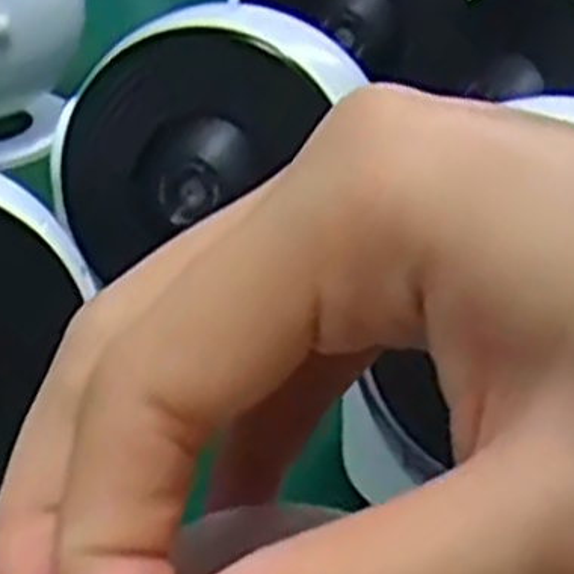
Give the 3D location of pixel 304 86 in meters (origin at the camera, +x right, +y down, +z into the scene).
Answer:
(0.005, -0.059, 0.351)

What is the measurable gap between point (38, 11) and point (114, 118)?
0.19 metres

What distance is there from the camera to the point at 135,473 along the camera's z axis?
12.9 cm

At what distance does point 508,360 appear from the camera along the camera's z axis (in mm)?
120

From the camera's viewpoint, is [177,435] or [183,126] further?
[183,126]

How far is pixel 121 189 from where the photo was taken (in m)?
0.37

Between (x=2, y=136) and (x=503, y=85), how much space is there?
0.28 meters

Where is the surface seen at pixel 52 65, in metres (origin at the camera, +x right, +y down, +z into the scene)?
(-0.112, -0.105, 0.564)

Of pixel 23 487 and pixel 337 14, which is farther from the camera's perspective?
pixel 337 14

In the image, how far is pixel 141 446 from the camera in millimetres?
129

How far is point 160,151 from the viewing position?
364 millimetres

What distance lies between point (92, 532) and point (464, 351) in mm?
44

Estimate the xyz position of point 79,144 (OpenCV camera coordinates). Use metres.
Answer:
(-0.066, -0.045, 0.378)

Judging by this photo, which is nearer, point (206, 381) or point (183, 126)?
point (206, 381)

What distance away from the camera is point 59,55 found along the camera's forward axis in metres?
0.56

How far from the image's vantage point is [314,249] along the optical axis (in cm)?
12.2

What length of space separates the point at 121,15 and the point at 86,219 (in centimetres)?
129.0

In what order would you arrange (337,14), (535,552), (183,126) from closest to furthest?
(535,552) → (183,126) → (337,14)

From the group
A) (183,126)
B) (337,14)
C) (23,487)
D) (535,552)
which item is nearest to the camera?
(535,552)

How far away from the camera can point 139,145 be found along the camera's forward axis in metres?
0.37

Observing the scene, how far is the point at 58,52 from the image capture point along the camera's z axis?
56.1cm

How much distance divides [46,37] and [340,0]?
0.515ft
